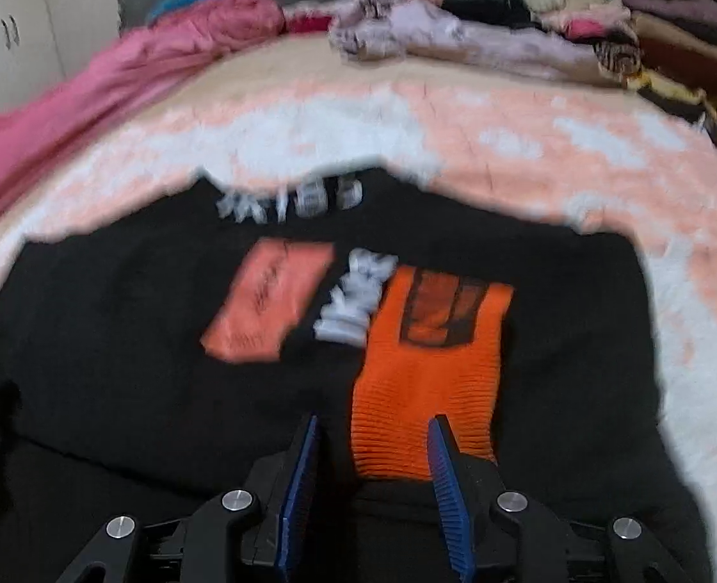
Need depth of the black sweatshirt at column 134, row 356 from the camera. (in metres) 0.148 metres
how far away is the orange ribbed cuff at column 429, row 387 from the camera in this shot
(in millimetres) 129 millimetres
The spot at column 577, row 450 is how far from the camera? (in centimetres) 11.4 centimetres
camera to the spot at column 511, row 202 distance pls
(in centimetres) 24.5 centimetres
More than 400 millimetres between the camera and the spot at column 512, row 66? Yes
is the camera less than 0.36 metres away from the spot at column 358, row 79 No
